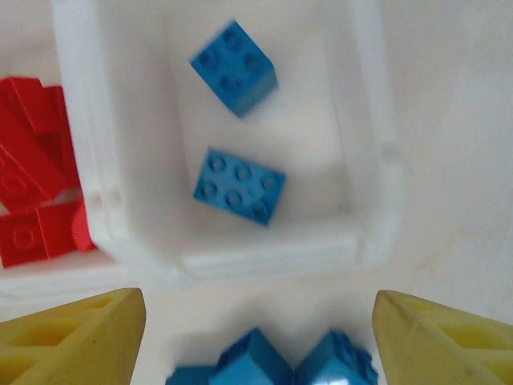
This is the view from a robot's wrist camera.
If the gripper were lined up over the blue lego @ x=335, y=361 but meant to reach the red lego @ x=36, y=234, which way should it shift in the image, right or left?
left
If the red lego @ x=36, y=234 slides left in the image, does the sideways gap between it and the blue lego @ x=335, y=361 get smaller?
no
